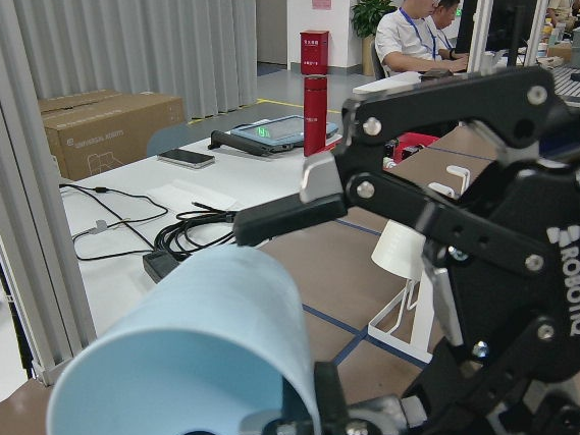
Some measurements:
Tell me the distance between the camera and point [375, 208]. Roughly is fine. Don't use digits. Six inches.
Is point [426, 24] nearer the camera than point [160, 261], or is it the reverse? Point [160, 261].
What's the distance from my viewpoint to point [301, 362]? Roughly is fine. Don't use digits. Five inches.
Would point [248, 385] be farther from the viewpoint than point [479, 236]? Yes.
I'm wondering how far point [375, 208] is from point [426, 24]. Roughly is fine. Don't use digits. Ninety-eight inches.
